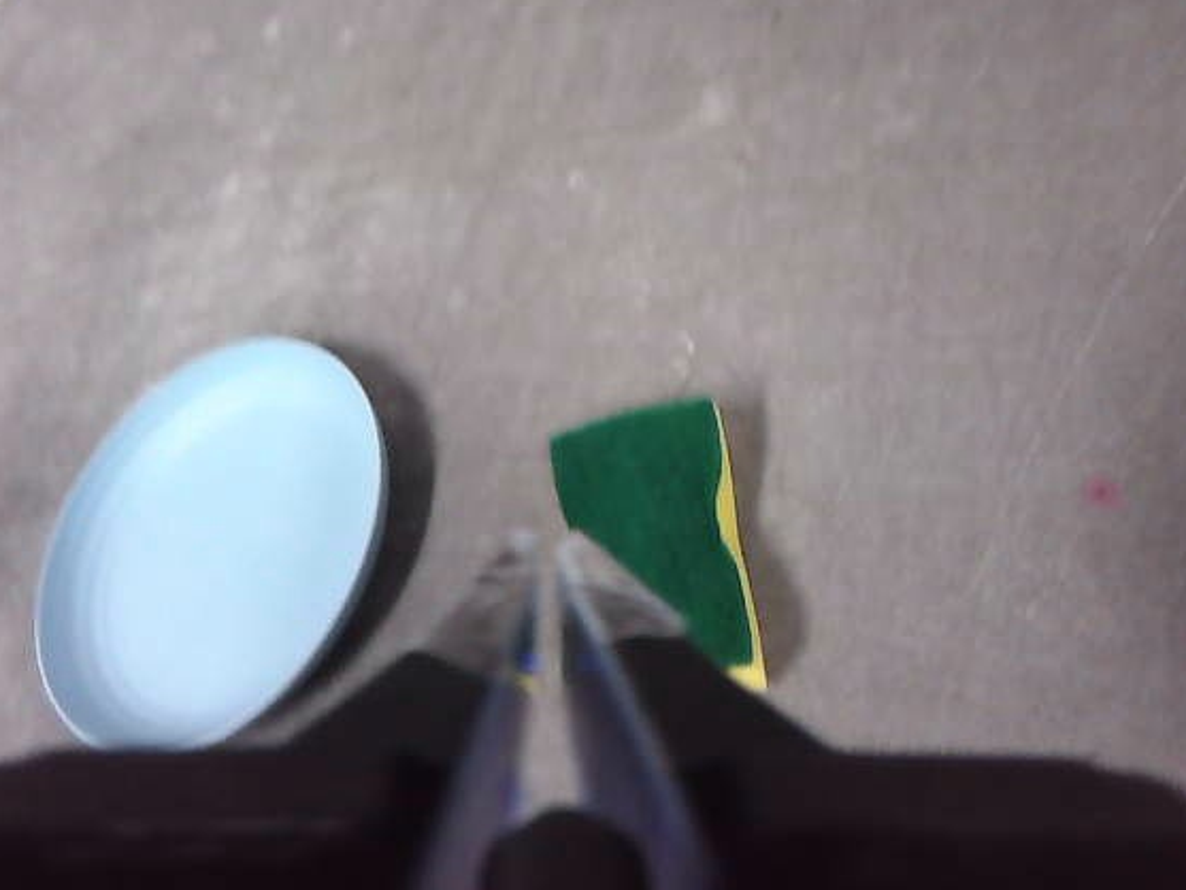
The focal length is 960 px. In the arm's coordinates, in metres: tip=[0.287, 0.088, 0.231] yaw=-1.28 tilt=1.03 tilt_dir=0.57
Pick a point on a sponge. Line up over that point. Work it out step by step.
Sponge: at (671, 512)
Going straight down, the gripper lands at: (829, 830)
Offset right in the image ≈ -0.033 m
Offset up in the image ≈ 0.100 m
Image right, in the arm's axes = (cos(yaw), sin(yaw)) = (cos(-1.28), sin(-1.28)) = (0.287, -0.958)
Image up, in the arm's axes = (-sin(yaw), cos(yaw)) = (0.958, 0.287)
Move = offset right × image right + offset up × image up = -0.033 × (0.287, -0.958) + 0.100 × (0.958, 0.287) = (0.086, 0.060) m
New position = tip + move = (0.287, 0.088) + (0.086, 0.060) = (0.373, 0.148) m
Distance to move = √(0.086² + 0.060²) = 0.105 m
Lined up before the move (within 0.02 m)? 0.105 ≥ 0.02, so no
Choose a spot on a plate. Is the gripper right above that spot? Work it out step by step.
Plate: at (209, 537)
Going straight down, the gripper lands at: (829, 830)
Offset right in the image ≈ -0.272 m
Offset up in the image ≈ 0.144 m
Image right, in the arm's axes = (cos(yaw), sin(yaw)) = (cos(-1.28), sin(-1.28)) = (0.287, -0.958)
Image up, in the arm's axes = (-sin(yaw), cos(yaw)) = (0.958, 0.287)
Move = offset right × image right + offset up × image up = -0.272 × (0.287, -0.958) + 0.144 × (0.958, 0.287) = (0.060, 0.302) m
New position = tip + move = (0.287, 0.088) + (0.060, 0.302) = (0.347, 0.390) m
Distance to move = √(0.060² + 0.302²) = 0.308 m
Lined up (within 0.02 m)? 0.308 ≥ 0.02, so no
